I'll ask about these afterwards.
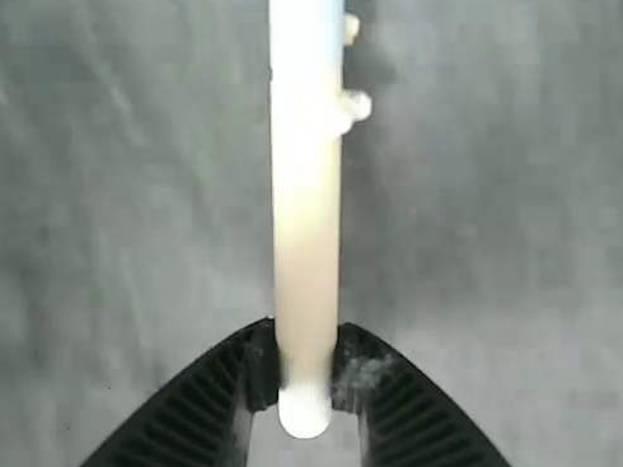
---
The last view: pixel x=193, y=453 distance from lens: 9.1 centimeters.
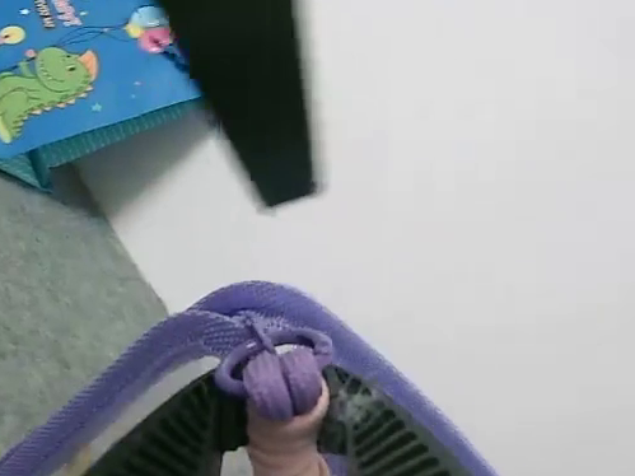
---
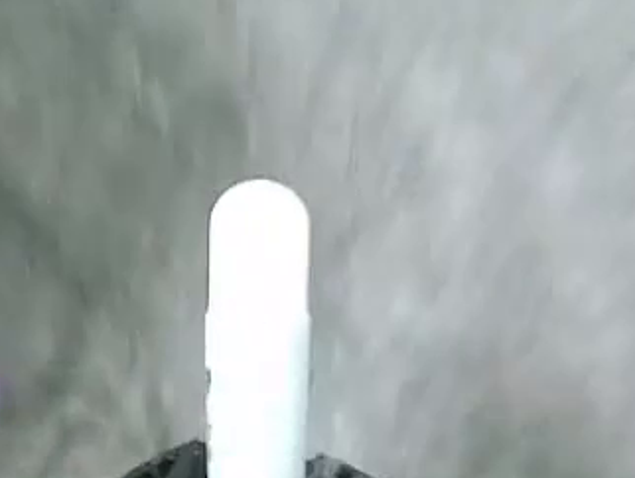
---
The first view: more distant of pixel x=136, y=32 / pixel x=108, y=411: Pixel x=108, y=411.
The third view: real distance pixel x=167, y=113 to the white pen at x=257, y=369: 12.0 centimeters.
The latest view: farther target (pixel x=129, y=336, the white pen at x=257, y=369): Pixel x=129, y=336.
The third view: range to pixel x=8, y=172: 21.3 centimeters.
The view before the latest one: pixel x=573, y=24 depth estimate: 50.2 centimeters.
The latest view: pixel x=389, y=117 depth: 22.2 centimeters.
